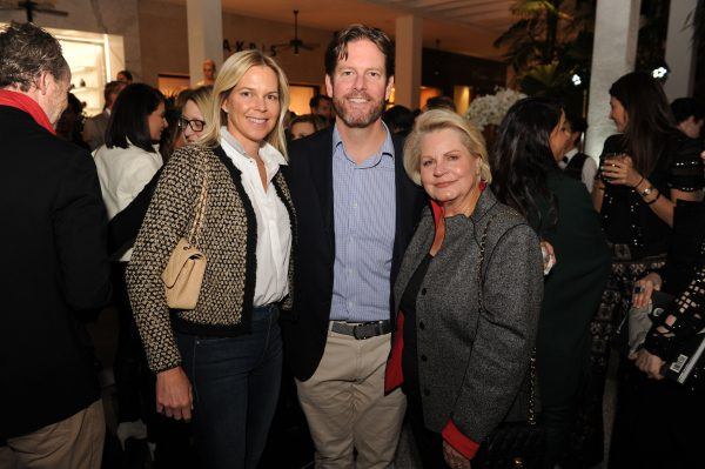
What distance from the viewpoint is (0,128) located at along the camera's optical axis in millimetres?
1439

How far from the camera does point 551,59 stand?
8.27m

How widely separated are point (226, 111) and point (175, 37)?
10510 millimetres

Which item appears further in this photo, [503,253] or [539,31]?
[539,31]

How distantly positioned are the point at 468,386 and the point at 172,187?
1128mm

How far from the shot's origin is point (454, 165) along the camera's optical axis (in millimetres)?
1712

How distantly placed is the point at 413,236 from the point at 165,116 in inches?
91.2

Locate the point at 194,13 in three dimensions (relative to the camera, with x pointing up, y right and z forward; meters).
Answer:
(3.24, -2.32, 7.39)

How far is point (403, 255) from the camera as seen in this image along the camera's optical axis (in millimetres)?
1969

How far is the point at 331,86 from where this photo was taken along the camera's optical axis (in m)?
2.05

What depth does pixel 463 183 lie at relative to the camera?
1.71 m

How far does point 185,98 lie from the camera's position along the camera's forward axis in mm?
3041

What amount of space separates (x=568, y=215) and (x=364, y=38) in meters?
1.10

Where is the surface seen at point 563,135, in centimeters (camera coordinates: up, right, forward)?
(44, 94, 225)

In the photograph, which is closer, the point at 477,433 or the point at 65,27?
the point at 477,433

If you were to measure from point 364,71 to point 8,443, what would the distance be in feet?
5.81

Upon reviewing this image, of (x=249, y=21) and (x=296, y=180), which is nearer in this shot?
(x=296, y=180)

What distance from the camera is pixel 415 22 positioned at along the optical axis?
1145 centimetres

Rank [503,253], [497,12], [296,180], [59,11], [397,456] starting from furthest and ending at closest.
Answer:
[497,12], [59,11], [397,456], [296,180], [503,253]

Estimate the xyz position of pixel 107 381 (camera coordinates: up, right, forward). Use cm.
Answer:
(-104, -174, 357)

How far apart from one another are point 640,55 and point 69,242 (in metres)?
7.92

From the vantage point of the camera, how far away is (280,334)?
204 cm

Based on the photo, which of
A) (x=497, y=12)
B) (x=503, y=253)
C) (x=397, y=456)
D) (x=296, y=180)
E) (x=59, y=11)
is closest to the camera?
(x=503, y=253)
